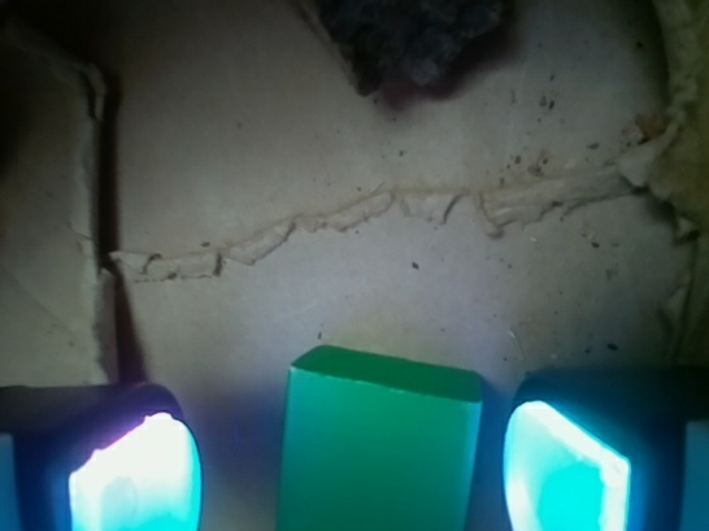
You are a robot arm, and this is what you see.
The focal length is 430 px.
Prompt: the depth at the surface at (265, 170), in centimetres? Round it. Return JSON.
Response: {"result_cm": 8}

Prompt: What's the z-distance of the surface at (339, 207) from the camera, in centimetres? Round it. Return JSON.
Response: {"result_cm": 7}

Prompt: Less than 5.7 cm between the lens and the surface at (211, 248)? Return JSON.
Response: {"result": false}

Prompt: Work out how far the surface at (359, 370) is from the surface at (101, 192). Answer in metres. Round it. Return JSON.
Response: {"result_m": 0.07}

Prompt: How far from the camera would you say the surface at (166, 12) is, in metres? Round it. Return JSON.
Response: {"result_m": 0.08}

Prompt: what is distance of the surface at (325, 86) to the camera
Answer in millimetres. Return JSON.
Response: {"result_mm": 72}

